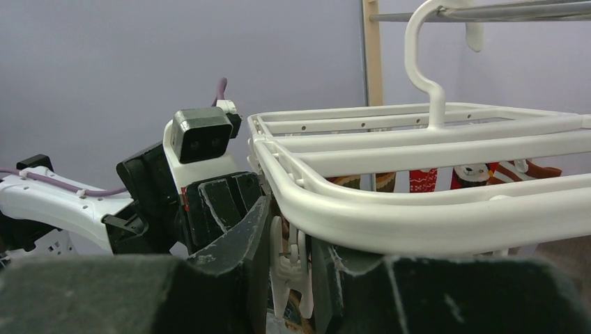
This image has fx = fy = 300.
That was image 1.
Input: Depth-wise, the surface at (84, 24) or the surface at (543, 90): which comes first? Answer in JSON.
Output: {"estimate": "surface at (543, 90)"}
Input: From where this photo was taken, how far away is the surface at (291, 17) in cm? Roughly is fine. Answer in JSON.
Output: {"estimate_cm": 77}
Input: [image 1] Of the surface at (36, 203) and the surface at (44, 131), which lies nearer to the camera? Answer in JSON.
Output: {"estimate": "surface at (36, 203)"}
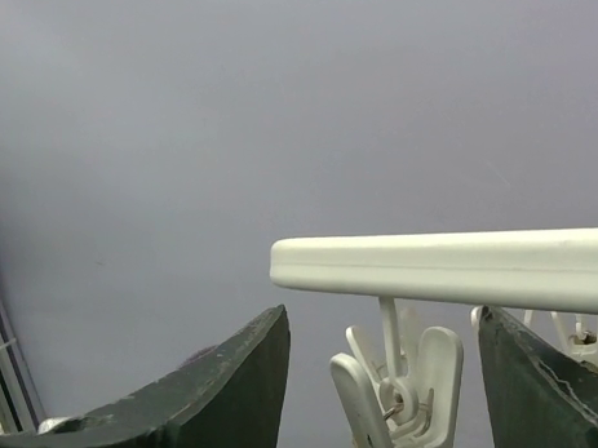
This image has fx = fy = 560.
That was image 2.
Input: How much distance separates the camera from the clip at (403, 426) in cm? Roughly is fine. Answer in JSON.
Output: {"estimate_cm": 13}
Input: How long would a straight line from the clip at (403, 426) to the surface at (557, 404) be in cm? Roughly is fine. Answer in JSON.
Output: {"estimate_cm": 6}
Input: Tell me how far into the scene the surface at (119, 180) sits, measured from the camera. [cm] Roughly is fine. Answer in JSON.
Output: {"estimate_cm": 75}
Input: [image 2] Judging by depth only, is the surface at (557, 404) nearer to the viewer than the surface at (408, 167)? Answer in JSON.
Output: {"estimate": true}
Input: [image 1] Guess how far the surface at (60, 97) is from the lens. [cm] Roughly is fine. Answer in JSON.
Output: {"estimate_cm": 67}
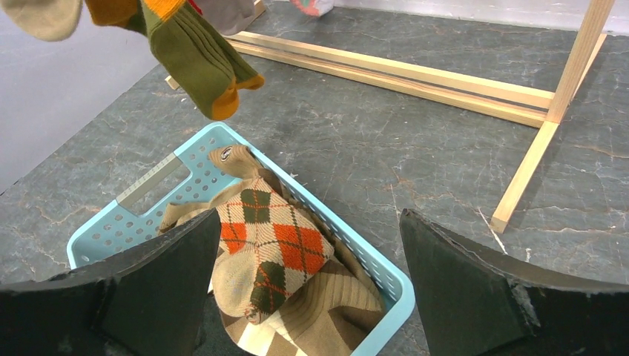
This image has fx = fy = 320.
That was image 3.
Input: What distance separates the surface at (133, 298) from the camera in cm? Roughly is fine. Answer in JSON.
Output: {"estimate_cm": 8}
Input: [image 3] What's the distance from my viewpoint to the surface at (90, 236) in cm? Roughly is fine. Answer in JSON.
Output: {"estimate_cm": 34}
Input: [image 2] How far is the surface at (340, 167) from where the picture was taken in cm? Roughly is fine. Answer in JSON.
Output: {"estimate_cm": 66}
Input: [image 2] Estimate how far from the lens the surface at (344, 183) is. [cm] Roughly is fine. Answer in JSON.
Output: {"estimate_cm": 67}
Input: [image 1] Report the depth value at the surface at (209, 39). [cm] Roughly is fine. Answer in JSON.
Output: {"estimate_cm": 72}
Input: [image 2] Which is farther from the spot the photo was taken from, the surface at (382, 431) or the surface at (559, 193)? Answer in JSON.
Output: {"estimate": "surface at (559, 193)"}
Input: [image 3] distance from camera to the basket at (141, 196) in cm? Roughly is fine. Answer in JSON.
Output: {"estimate_cm": 36}
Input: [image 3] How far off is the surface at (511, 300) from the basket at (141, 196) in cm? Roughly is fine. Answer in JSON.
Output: {"estimate_cm": 38}
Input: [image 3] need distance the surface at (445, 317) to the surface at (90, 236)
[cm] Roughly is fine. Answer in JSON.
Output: {"estimate_cm": 37}
